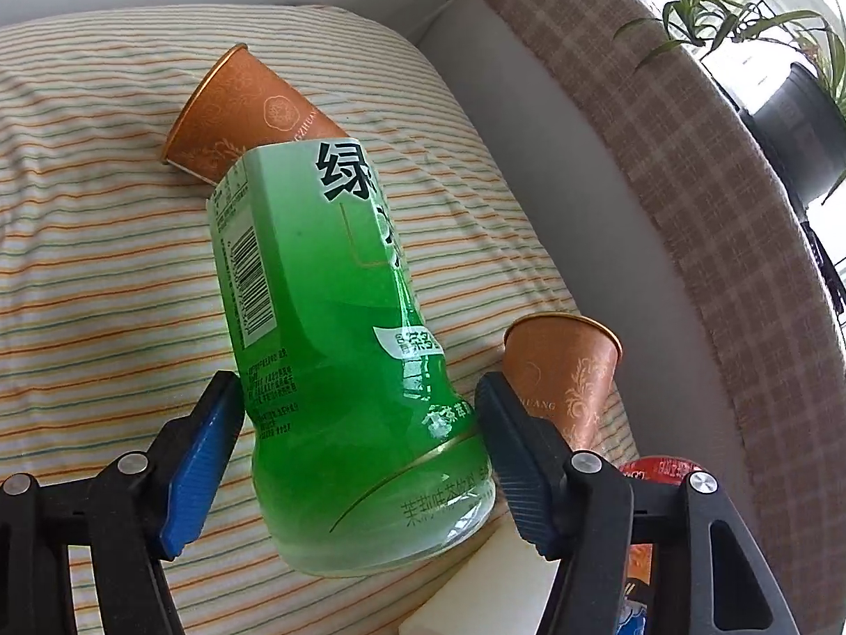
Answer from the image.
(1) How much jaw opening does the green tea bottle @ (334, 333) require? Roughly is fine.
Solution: roughly 5 cm
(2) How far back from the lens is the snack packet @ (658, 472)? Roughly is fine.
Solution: roughly 19 cm
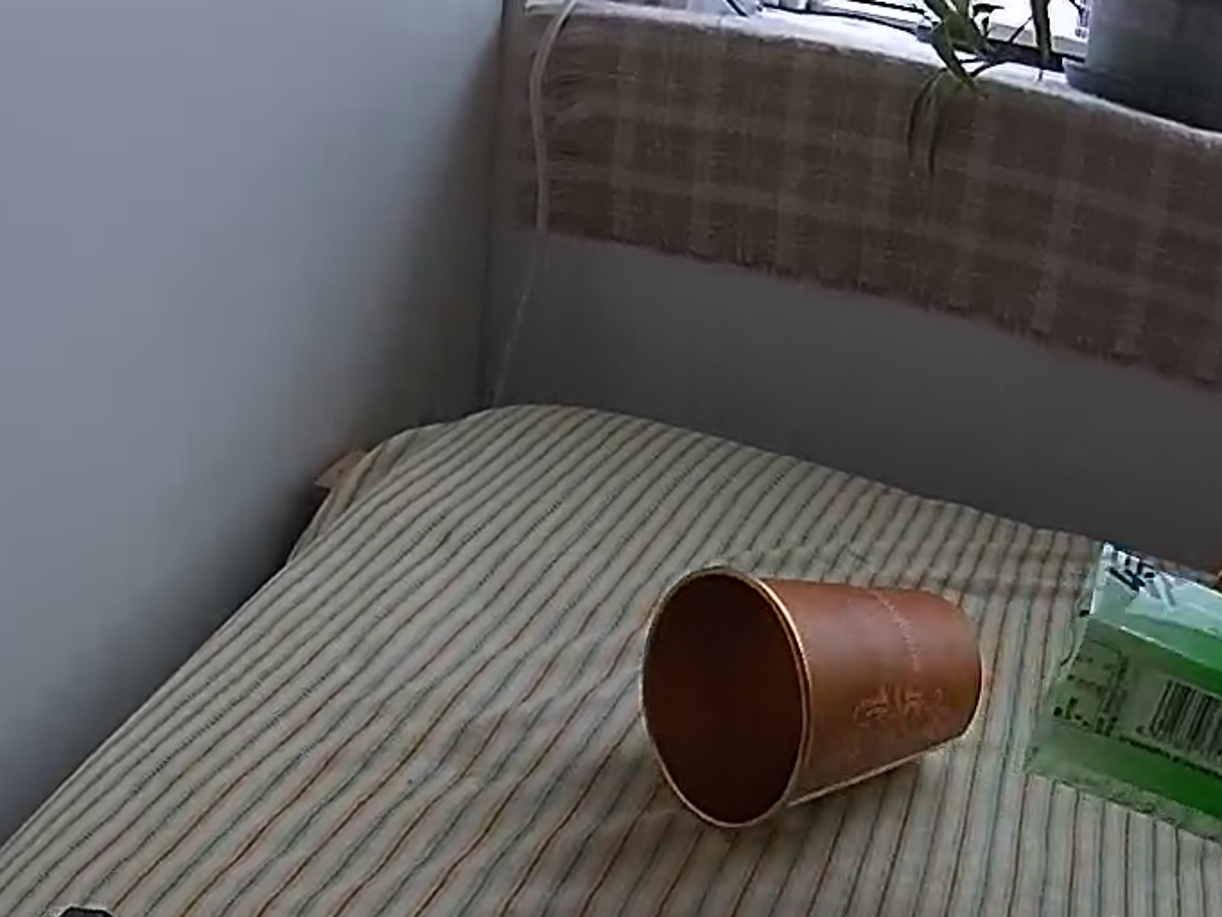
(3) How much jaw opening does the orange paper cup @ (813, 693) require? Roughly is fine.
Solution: roughly 6 cm
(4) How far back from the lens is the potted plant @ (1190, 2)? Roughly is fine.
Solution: roughly 50 cm
